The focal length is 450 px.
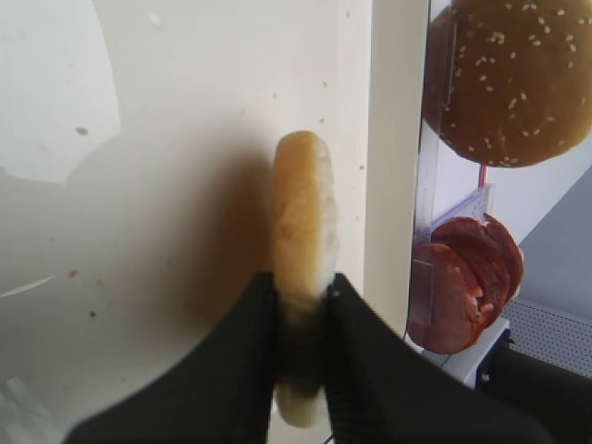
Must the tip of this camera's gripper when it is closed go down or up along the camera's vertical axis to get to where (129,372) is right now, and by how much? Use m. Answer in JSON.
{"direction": "down", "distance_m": 0.027}

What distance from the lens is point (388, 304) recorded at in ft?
0.845

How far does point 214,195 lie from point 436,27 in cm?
14.0

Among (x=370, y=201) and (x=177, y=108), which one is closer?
(x=177, y=108)

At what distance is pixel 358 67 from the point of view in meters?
0.213

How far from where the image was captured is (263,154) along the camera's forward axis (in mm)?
174

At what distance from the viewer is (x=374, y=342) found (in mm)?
81

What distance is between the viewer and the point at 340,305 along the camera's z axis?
96mm

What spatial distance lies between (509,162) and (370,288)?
0.326 feet

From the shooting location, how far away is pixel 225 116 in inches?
6.14

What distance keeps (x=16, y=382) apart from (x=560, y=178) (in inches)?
27.93

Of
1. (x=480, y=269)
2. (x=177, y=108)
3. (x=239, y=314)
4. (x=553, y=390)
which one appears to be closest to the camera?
(x=239, y=314)

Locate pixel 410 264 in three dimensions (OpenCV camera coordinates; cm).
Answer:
(6.1, 3.4, 24.4)

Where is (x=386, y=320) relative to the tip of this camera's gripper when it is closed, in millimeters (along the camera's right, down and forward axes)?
(50, 41, 140)

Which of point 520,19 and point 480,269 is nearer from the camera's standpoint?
point 520,19

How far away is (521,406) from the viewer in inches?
15.01

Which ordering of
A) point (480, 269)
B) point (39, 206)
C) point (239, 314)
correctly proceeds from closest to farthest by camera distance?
point (239, 314) < point (39, 206) < point (480, 269)

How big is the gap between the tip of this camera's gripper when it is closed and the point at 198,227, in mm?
53

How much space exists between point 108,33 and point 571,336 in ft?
6.427

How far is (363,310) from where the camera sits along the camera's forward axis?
9.4cm

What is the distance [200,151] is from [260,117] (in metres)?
0.030

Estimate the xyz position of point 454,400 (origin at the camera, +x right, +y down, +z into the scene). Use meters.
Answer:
(0.021, 0.027, 0.061)

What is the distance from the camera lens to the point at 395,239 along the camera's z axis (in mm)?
243

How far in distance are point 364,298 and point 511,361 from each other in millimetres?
240

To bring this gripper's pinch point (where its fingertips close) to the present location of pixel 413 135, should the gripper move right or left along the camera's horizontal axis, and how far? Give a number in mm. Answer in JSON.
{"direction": "right", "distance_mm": 55}

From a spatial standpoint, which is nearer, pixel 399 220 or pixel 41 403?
pixel 41 403

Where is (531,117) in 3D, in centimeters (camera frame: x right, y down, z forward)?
(10.6, -3.8, 20.6)
